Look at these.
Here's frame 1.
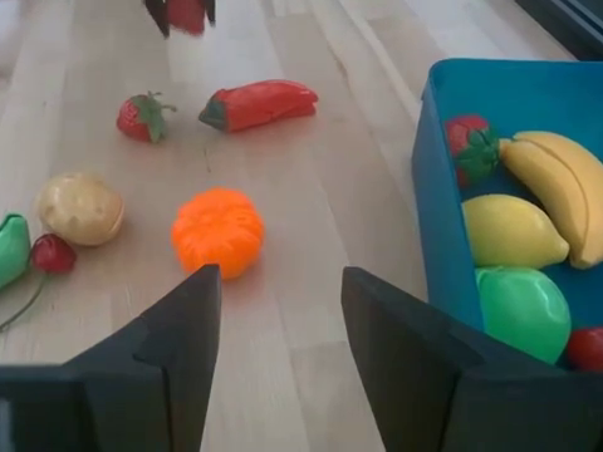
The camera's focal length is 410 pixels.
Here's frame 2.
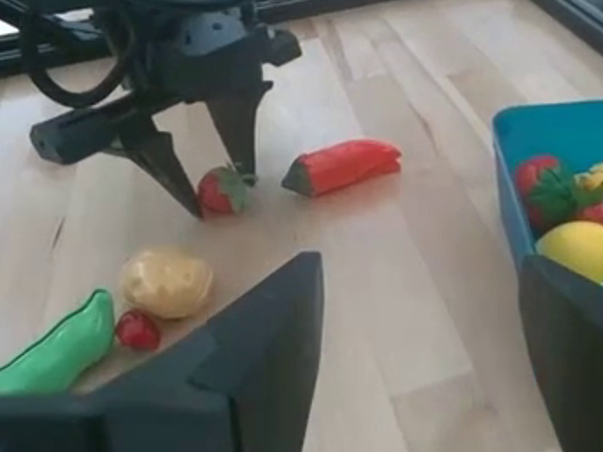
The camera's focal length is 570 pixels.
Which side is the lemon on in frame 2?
right
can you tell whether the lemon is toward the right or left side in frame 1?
right
